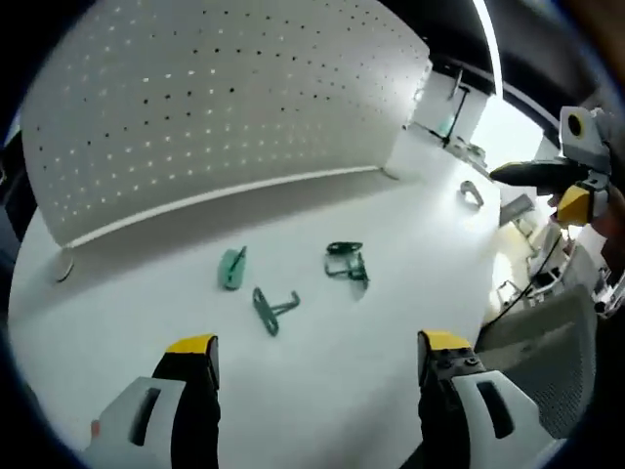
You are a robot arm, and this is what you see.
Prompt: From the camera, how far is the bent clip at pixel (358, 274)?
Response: Approx. 22.6 centimetres

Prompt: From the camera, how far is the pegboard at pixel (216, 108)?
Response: Approx. 18.9 centimetres

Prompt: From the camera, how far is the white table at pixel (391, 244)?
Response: Approx. 28.7 centimetres

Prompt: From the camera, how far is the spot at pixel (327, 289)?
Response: Approx. 21.0 centimetres

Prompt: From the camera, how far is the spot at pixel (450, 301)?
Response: Approx. 23.2 centimetres

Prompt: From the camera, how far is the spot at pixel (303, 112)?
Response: Approx. 26.9 centimetres

